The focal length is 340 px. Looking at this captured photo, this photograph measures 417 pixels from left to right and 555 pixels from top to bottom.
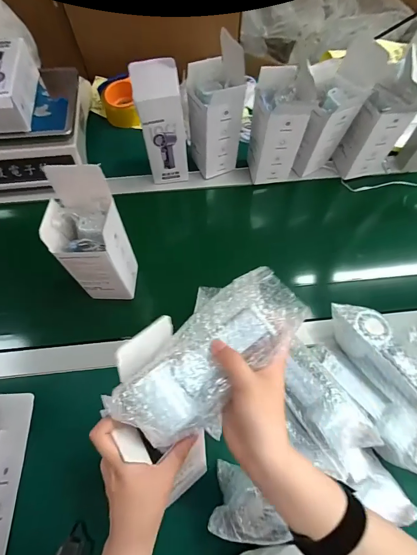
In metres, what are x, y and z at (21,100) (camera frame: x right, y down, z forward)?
(-0.314, -0.297, 0.564)

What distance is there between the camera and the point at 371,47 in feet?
1.724

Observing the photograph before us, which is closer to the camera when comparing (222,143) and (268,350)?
(268,350)

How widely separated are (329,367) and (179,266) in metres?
0.444

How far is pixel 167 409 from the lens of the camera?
297 mm

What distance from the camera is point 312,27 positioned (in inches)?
57.71

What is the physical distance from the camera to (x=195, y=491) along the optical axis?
1.481 ft

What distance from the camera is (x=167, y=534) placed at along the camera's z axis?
0.421 m

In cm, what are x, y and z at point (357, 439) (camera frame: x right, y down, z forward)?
(19.5, 21.2, 44.0)

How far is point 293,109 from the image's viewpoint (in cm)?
54.9

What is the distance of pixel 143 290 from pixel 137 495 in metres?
0.532

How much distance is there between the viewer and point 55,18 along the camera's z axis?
0.995 meters

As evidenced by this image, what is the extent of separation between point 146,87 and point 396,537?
609 mm

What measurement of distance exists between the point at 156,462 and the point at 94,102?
781mm

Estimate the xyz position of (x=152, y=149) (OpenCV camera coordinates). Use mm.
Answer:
(-100, -231, 606)

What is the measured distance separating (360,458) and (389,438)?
0.155 feet

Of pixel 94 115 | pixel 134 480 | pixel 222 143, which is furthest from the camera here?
pixel 94 115

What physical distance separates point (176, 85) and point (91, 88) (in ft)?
1.249

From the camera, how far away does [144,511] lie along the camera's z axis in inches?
11.65

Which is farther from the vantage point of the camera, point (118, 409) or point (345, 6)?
point (345, 6)

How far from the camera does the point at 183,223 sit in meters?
0.806

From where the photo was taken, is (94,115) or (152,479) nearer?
(152,479)

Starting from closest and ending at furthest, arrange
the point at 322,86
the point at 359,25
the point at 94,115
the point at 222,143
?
1. the point at 322,86
2. the point at 222,143
3. the point at 94,115
4. the point at 359,25
